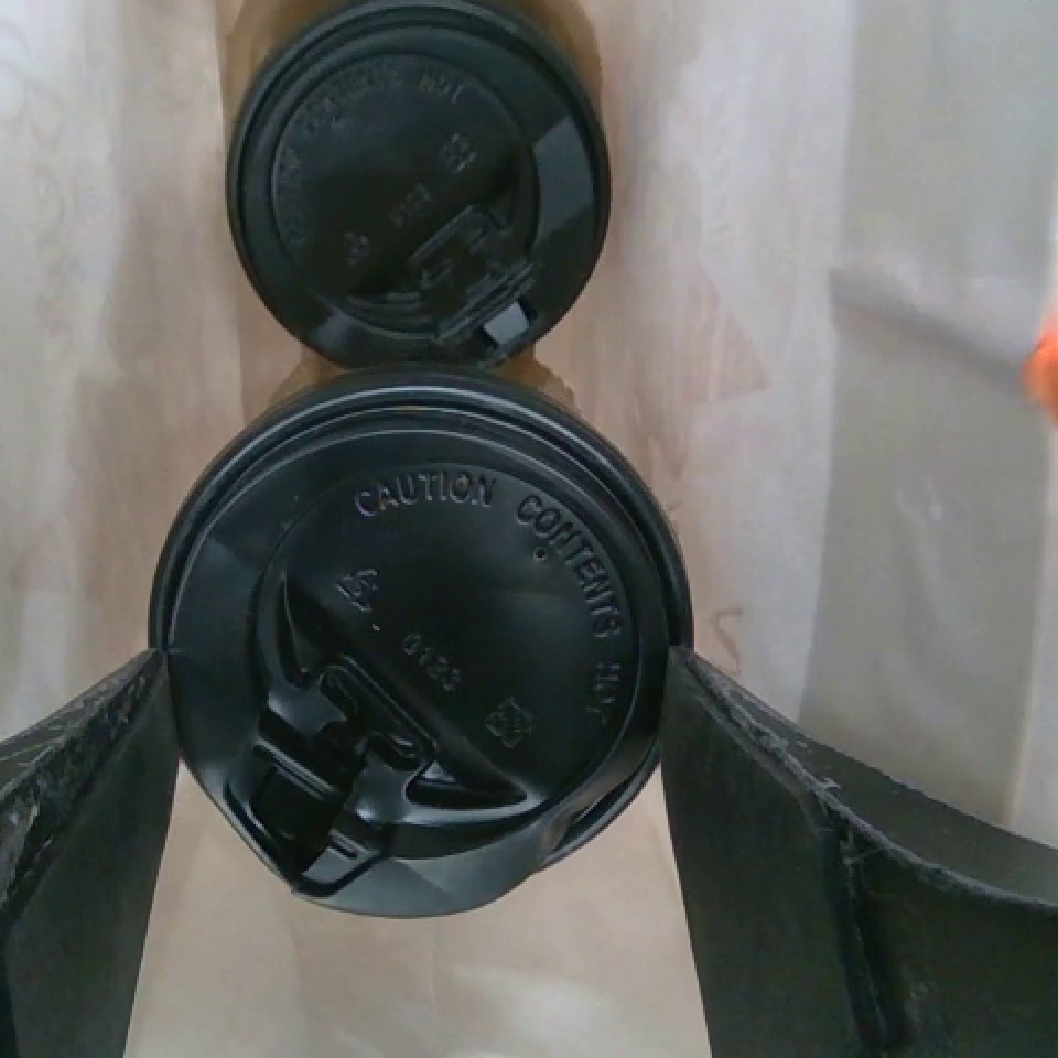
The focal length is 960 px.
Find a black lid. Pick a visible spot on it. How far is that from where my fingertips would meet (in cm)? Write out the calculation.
Where the fingertips would meet: at (424, 667), depth ≈ 14.9 cm
Black lid: at (419, 600), depth ≈ 14.3 cm
Forward = object depth - fingertip depth = 14.3 - 14.9 = -0.6 cm
Right of the fingertips ≈ -0.1 cm
Down from the fingertips ≈ -1.1 cm
Distance = sqrt(forward^2 + right^2 + down^2) = sqrt((-0.6)^2 + (-0.1)^2 + (-1.1)^2) = 1.3 cm
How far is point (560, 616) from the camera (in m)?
0.14
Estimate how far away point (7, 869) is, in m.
0.08
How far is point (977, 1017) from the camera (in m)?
0.06
